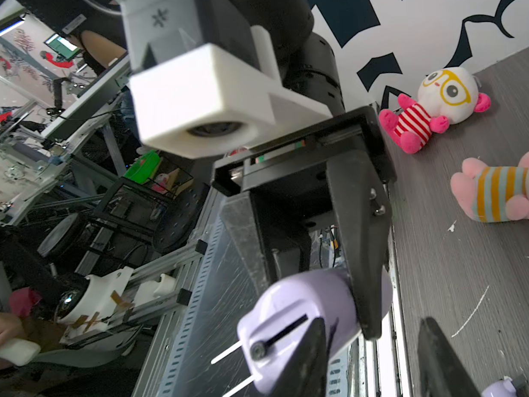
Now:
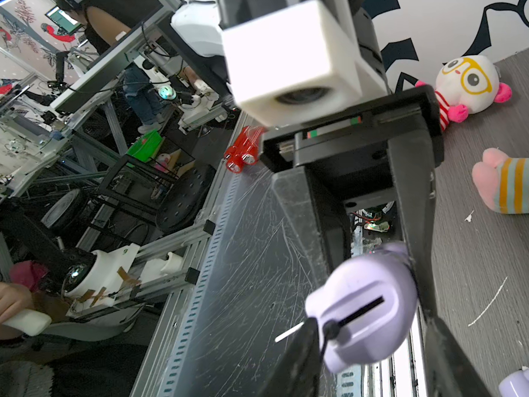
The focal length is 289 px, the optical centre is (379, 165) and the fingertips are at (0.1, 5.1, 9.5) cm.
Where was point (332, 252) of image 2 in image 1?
[279, 272]
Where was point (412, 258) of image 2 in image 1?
[349, 275]
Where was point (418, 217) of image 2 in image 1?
[355, 234]
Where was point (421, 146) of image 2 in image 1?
[357, 166]
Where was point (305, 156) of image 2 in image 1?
[251, 181]
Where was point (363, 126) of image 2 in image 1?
[306, 149]
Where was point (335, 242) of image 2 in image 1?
[287, 263]
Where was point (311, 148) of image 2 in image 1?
[257, 173]
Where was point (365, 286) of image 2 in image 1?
[289, 306]
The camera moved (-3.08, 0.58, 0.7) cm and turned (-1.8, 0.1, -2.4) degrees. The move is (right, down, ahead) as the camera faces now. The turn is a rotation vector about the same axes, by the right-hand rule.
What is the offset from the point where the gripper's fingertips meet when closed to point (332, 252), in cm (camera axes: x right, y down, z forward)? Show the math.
In image 1: (279, 272)
Lens distortion: small
Corrected for the turn = (279, 272) rotated by (1.8, -0.1, 2.4) degrees = (275, 258)
Shift in x = 275 − 332 = -57 px
Pixels from centre = 275 − 379 = -104 px
Depth = (focal length × move right − pixels from centre × move ahead) ÷ shift = (289 × (-3.08) − (-104) × 0.7) ÷ (-57) = (-890.12 − (-72.8)) ÷ (-57) = -817.32 ÷ (-57) = 14.3 cm
Right of the camera ≈ -2.3 cm
Down from the camera ≈ 4.0 cm
Offset = (right, down, depth) − fingertips = (-2.3, 4.0, 14.3) − (0.1, 5.1, 9.5) = (-2.4, -1.1, 4.8) cm
Is that point where the fingertips would close? no
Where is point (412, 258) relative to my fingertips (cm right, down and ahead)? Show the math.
In image 1: (349, 275)
Lens distortion: small
Corrected for the turn = (349, 275) rotated by (1.8, -0.1, 2.4) degrees = (344, 263)
Shift in x = 344 − 412 = -68 px
Pixels from centre = 344 − 379 = -35 px
Depth = (focal length × move right − pixels from centre × move ahead) ÷ shift = (289 × (-3.08) − (-35) × 0.7) ÷ (-68) = (-890.12 − (-24.5)) ÷ (-68) = -865.62 ÷ (-68) = 12.7 cm
Right of the camera ≈ 1.5 cm
Down from the camera ≈ 3.8 cm
Offset = (right, down, depth) − fingertips = (1.5, 3.8, 12.7) − (0.1, 5.1, 9.5) = (1.4, -1.3, 3.2) cm
Is that point where the fingertips would close? no
